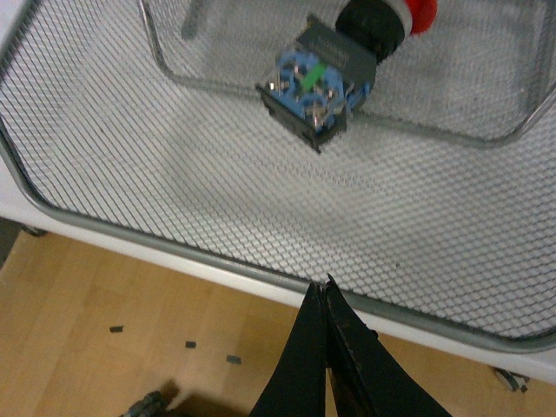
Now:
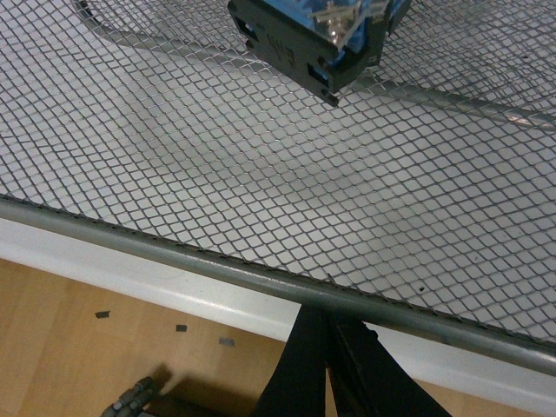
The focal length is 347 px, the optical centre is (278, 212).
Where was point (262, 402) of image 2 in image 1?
on the gripper
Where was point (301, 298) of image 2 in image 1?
on the gripper
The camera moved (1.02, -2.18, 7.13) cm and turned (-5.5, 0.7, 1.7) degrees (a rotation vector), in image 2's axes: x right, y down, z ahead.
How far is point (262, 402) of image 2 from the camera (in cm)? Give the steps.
Match in image 1: it moves with the camera, so can't triangulate
Depth by eye: about 6.4 cm
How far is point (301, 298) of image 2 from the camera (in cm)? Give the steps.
Match in image 1: it moves with the camera, so can't triangulate
Depth by eye: about 8.5 cm
